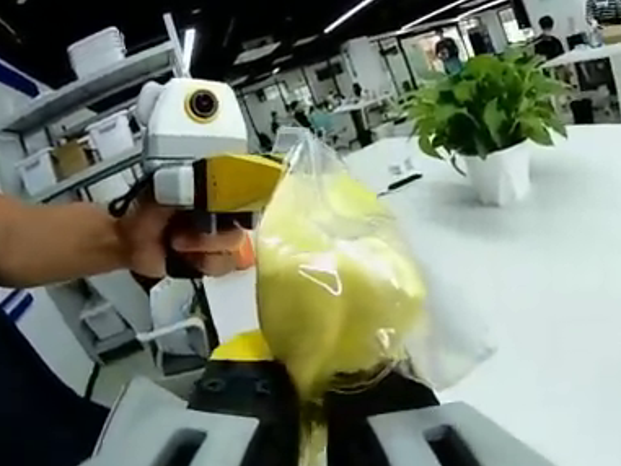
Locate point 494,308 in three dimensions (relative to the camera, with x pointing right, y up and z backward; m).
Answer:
(0.254, -0.116, -0.425)

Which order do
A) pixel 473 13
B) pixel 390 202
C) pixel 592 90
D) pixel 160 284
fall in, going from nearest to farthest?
pixel 390 202
pixel 160 284
pixel 592 90
pixel 473 13

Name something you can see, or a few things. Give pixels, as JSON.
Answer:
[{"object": "crinkled clear bag", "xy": [336, 287]}]

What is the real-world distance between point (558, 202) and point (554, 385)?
16.83 inches

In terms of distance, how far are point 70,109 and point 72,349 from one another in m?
1.760

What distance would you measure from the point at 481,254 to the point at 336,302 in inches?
21.91

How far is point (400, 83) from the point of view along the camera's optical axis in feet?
17.444

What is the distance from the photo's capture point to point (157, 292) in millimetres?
1226

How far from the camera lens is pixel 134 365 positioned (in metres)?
2.067

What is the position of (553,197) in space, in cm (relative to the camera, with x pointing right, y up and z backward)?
(50.3, 5.0, -58.2)

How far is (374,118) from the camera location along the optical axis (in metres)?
5.424

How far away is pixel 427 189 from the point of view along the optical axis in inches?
36.49

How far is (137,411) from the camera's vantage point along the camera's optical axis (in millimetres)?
283

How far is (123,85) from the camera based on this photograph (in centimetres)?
204.5

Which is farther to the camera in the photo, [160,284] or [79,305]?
[79,305]

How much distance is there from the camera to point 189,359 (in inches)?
46.88

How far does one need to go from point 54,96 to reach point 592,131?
8.775 ft

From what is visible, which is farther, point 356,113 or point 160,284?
point 356,113
